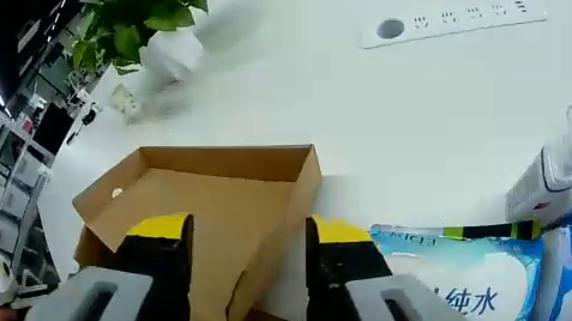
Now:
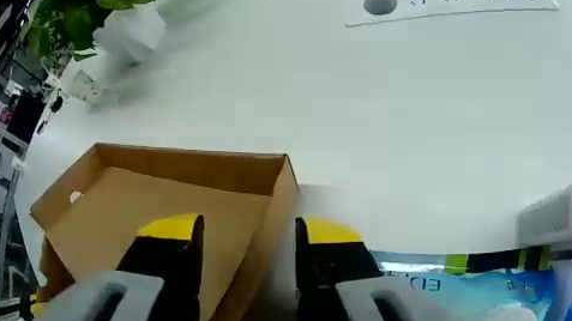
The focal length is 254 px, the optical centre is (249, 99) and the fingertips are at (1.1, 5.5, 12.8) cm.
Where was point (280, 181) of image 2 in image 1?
[305, 168]
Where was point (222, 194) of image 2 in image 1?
[251, 184]
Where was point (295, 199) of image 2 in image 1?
[319, 182]
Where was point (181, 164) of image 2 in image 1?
[219, 160]
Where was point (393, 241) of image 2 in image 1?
[400, 216]
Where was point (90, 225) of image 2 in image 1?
[130, 217]
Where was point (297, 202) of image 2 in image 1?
[319, 187]
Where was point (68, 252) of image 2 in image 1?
[110, 238]
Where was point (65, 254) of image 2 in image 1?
[107, 239]
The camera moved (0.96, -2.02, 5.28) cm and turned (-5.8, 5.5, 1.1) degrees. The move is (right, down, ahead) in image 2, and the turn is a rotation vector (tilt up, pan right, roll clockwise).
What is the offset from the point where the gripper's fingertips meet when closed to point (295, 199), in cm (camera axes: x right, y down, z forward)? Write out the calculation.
Same point in image 1: (319, 182)
Lens distortion: small
With the camera's turn undone = (319, 182) rotated by (5.8, -5.5, -1.1) degrees = (293, 152)
Disparity in y = 152 - 199 = -47 px
Pixels from centre = 152 - 99 = 53 px
Depth = (focal length * move down - pixels from centre * move ahead) / disparity = (254 * (-2.02) - 53 * 5.28) / (-47) = (-513.08 - 279.84) / (-47) = -792.92 / (-47) = 16.9 cm
Right of the camera: about 3.3 cm
Down from the camera: about 7.1 cm
Offset = (right, down, depth) - fingertips = (3.3, 7.1, 16.9) - (1.1, 5.5, 12.8) = (2.2, 1.6, 4.1) cm
Is that point where the fingertips would close? no
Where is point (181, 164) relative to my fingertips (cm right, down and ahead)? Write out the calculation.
Same point in image 1: (219, 160)
Lens distortion: too large to triangulate
Depth: about 22.4 cm
Right of the camera: about -6.3 cm
Down from the camera: about 6.0 cm
Offset = (right, down, depth) - fingertips = (-6.3, 6.0, 22.4) - (1.1, 5.5, 12.8) = (-7.4, 0.5, 9.6) cm
Is that point where the fingertips would close? no
